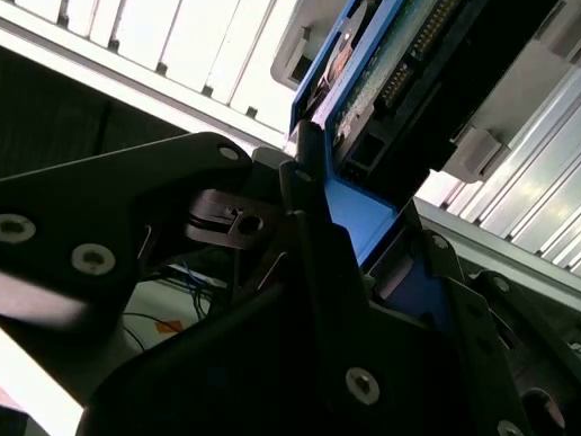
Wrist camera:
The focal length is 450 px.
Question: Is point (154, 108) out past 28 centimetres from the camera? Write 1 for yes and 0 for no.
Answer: 1

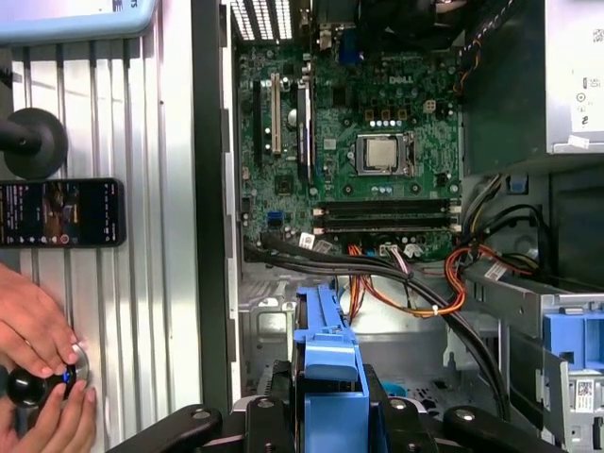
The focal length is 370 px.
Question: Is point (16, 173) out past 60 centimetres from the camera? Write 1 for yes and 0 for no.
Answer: 0

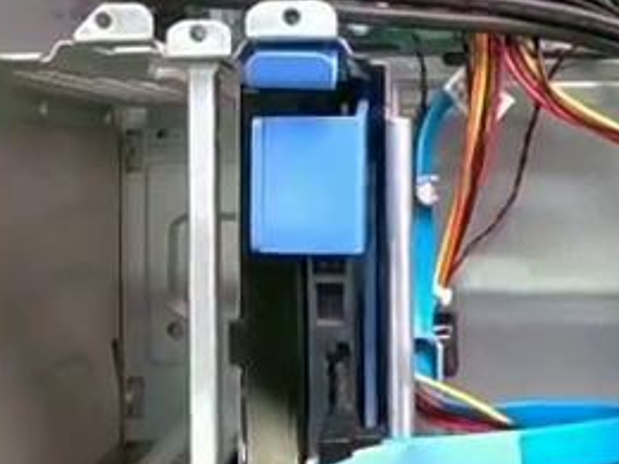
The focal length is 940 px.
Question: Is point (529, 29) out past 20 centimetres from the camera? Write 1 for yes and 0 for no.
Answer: 1

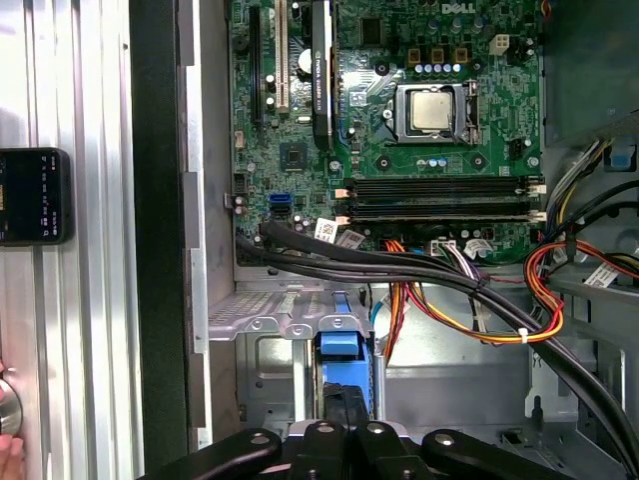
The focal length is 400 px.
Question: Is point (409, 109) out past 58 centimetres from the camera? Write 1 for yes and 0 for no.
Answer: 0

